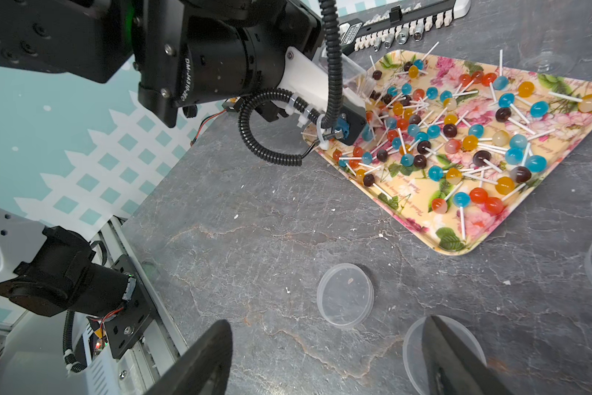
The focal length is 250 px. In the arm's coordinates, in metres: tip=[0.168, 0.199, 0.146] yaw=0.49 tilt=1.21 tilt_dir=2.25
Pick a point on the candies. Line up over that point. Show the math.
Candies: pixel (449, 145)
Going straight down, the gripper lands at: (404, 380)
Offset right in the picture ≈ 0.092 m
Offset up in the picture ≈ 0.191 m
Picture right, in the arm's axes = (cos(yaw), sin(yaw)) = (cos(0.49), sin(0.49)) = (0.882, 0.471)
Picture up, in the arm's axes = (-sin(yaw), cos(yaw)) = (-0.471, 0.882)
Move = offset right × picture right + offset up × picture up = 0.092 × (0.882, 0.471) + 0.191 × (-0.471, 0.882) = (-0.009, 0.212) m
Goal = tip + move = (0.168, 0.199) + (-0.009, 0.212) = (0.159, 0.411) m
Length of the move = √((-0.009)² + 0.212²) = 0.212 m
Lined up already (within 0.02 m)? 0.212 ≥ 0.02, so no
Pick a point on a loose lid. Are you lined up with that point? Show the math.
Loose lid: pixel (345, 296)
Going straight down, the gripper lands at: (404, 380)
Offset right in the picture ≈ -0.043 m
Offset up in the picture ≈ 0.066 m
Picture right, in the arm's axes = (cos(yaw), sin(yaw)) = (cos(0.49), sin(0.49)) = (0.882, 0.471)
Picture up, in the arm's axes = (-sin(yaw), cos(yaw)) = (-0.471, 0.882)
Move = offset right × picture right + offset up × picture up = -0.043 × (0.882, 0.471) + 0.066 × (-0.471, 0.882) = (-0.069, 0.038) m
Goal = tip + move = (0.168, 0.199) + (-0.069, 0.038) = (0.099, 0.237) m
Length of the move = √((-0.069)² + 0.038²) = 0.079 m
Lined up (within 0.02 m)? 0.079 ≥ 0.02, so no
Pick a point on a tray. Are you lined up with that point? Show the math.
Tray: pixel (446, 241)
Going straight down, the gripper lands at: (404, 380)
Offset right in the picture ≈ 0.059 m
Offset up in the picture ≈ 0.096 m
Picture right, in the arm's axes = (cos(yaw), sin(yaw)) = (cos(0.49), sin(0.49)) = (0.882, 0.471)
Picture up, in the arm's axes = (-sin(yaw), cos(yaw)) = (-0.471, 0.882)
Move = offset right × picture right + offset up × picture up = 0.059 × (0.882, 0.471) + 0.096 × (-0.471, 0.882) = (0.007, 0.112) m
Goal = tip + move = (0.168, 0.199) + (0.007, 0.112) = (0.175, 0.311) m
Length of the move = √(0.007² + 0.112²) = 0.112 m
Lined up (within 0.02 m)? 0.112 ≥ 0.02, so no
